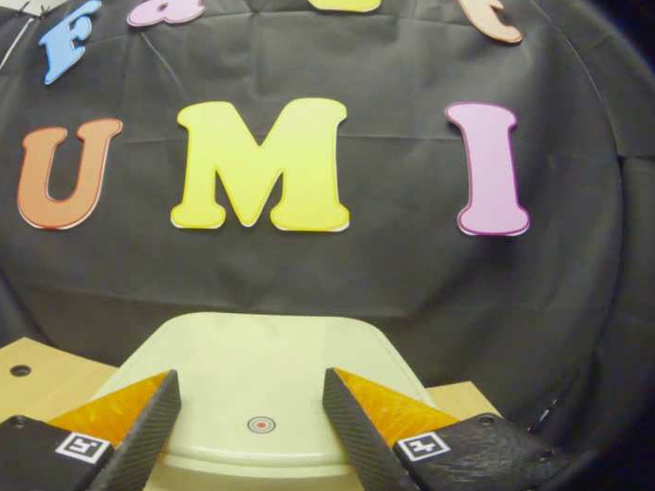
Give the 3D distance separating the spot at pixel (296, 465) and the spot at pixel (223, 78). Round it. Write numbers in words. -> sixty-nine centimetres
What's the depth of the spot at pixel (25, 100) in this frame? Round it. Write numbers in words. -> forty centimetres
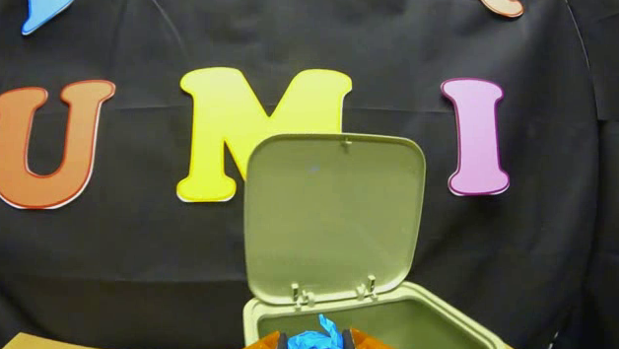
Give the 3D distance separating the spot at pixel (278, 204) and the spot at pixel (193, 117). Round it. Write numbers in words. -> thirty-six centimetres
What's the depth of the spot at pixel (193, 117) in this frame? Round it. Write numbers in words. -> fifty-five centimetres
